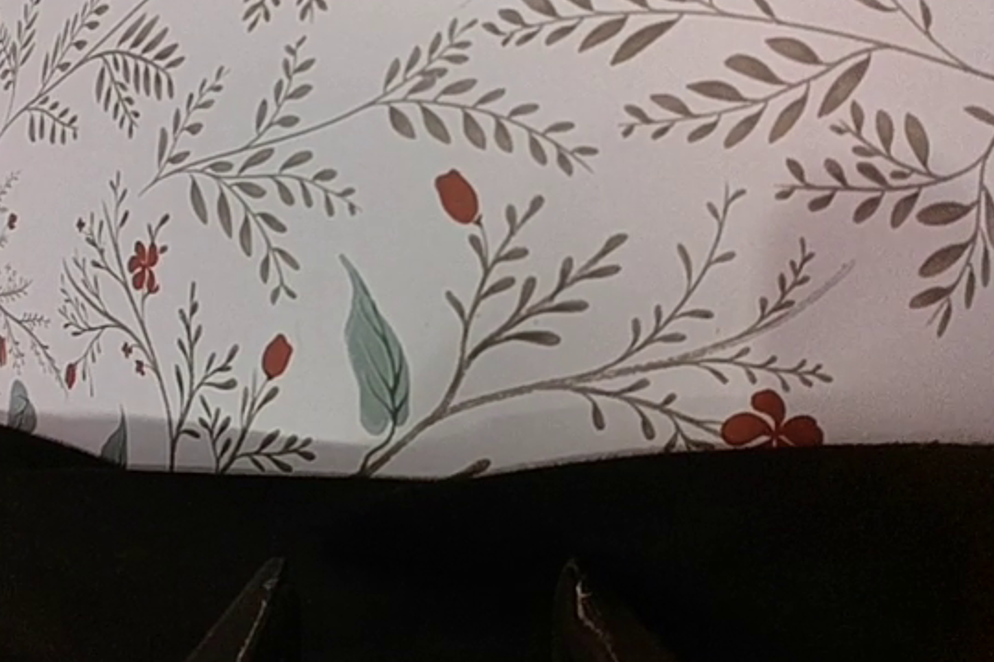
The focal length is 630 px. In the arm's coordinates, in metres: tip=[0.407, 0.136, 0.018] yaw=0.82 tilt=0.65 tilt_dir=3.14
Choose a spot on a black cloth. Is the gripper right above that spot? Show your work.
Black cloth: pixel (829, 578)
Going straight down, the gripper lands at: (448, 563)
Offset right in the image ~ 0.064 m
Offset up in the image ~ 0.003 m
Image right, in the arm's axes = (cos(yaw), sin(yaw)) = (cos(0.82), sin(0.82)) = (0.682, 0.731)
Image up, in the arm's axes = (-sin(yaw), cos(yaw)) = (-0.731, 0.682)
Move = offset right * image right + offset up * image up = 0.064 * (0.682, 0.731) + 0.003 * (-0.731, 0.682) = (0.041, 0.049) m
Target = tip + move = (0.407, 0.136) + (0.041, 0.049) = (0.448, 0.185) m
Length of the move = sqrt(0.041**2 + 0.049**2) = 0.064 m
Lined up (within 0.02 m)? 0.064 >= 0.02, so no
